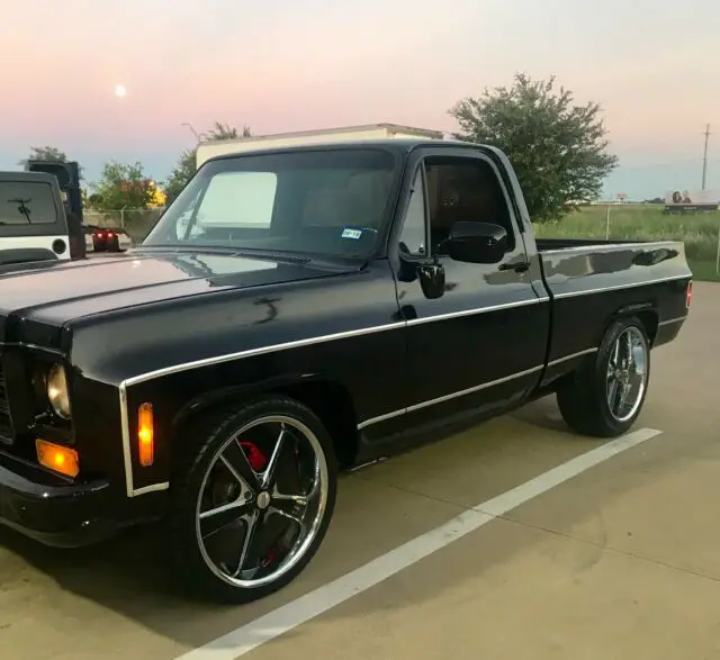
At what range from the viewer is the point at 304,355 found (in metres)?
3.15

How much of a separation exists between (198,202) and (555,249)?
2282 mm

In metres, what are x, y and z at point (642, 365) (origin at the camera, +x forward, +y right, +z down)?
(5.69, 2.07, 0.26)

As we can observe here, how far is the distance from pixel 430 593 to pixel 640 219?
73.5ft

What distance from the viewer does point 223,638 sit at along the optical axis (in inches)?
115

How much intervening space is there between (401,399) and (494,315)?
0.82 meters

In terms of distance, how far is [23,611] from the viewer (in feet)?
10.2

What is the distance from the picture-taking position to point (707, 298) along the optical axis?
1400cm

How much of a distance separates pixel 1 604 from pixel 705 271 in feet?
62.7

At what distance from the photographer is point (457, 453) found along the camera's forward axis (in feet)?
16.9

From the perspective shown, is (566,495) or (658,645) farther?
(566,495)

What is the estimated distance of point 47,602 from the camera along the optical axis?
10.5ft

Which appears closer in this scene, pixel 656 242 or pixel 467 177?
pixel 467 177

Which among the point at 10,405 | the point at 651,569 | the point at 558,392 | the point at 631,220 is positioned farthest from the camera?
the point at 631,220

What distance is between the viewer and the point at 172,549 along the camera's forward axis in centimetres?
289

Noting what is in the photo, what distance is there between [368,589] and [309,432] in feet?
2.38

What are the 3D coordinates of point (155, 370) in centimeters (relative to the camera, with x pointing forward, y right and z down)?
(265, -70, 14)

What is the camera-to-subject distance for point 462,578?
11.2ft

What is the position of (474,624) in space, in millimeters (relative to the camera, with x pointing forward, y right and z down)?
(3049, 447, 1154)

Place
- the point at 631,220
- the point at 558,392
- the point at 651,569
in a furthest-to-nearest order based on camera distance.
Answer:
the point at 631,220, the point at 558,392, the point at 651,569

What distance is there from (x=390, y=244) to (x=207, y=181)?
1.56 metres

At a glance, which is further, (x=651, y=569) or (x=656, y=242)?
(x=656, y=242)

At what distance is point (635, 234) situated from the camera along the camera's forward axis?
23.4 metres
